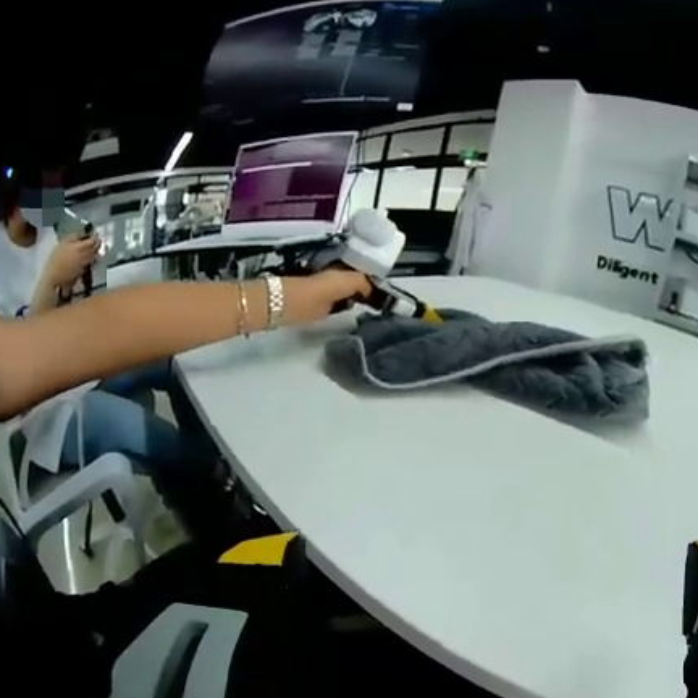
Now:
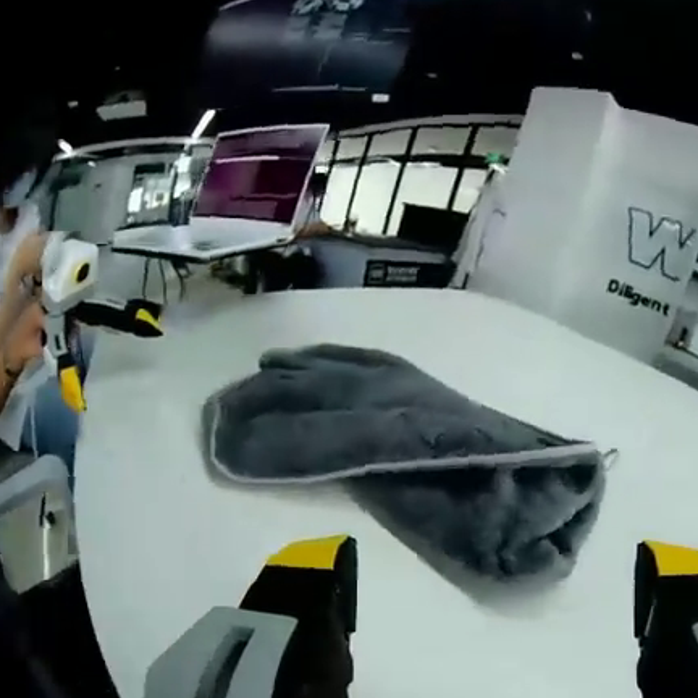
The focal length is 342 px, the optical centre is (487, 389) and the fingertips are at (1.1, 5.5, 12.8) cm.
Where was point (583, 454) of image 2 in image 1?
[634, 341]
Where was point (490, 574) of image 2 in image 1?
[596, 414]
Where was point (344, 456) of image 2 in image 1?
[474, 356]
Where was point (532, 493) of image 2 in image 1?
[607, 366]
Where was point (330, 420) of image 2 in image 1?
[457, 332]
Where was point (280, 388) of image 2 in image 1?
[391, 327]
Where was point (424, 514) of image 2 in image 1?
[540, 384]
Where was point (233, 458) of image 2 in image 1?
[379, 374]
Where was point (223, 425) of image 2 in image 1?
[365, 353]
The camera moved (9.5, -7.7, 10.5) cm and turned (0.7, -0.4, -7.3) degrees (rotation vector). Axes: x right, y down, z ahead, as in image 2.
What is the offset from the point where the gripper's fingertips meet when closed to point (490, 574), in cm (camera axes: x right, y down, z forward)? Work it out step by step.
In image 1: (596, 414)
Lens distortion: too large to triangulate
Estimated depth: about 18.1 cm
Right of the camera: about 0.2 cm
Down from the camera: about 10.9 cm
Offset = (right, down, depth) - fingertips = (0.2, 10.9, 18.1) - (1.1, 5.5, 12.8) = (-0.9, 5.4, 5.3) cm
Would closing now pinch that exact spot? no
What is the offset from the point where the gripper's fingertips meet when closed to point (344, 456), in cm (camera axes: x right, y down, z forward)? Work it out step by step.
In image 1: (474, 356)
Lens distortion: too large to triangulate
Estimated depth: about 22.7 cm
Right of the camera: about -10.2 cm
Down from the camera: about 4.8 cm
Offset = (right, down, depth) - fingertips = (-10.2, 4.8, 22.7) - (1.1, 5.5, 12.8) = (-11.3, -0.7, 9.9) cm
Would closing now pinch that exact spot? no
